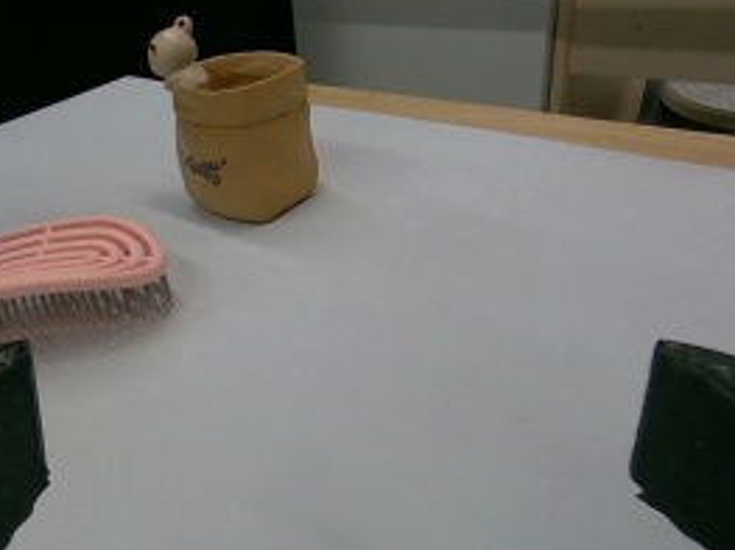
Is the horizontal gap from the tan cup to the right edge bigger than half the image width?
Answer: yes
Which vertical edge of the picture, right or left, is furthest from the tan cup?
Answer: right
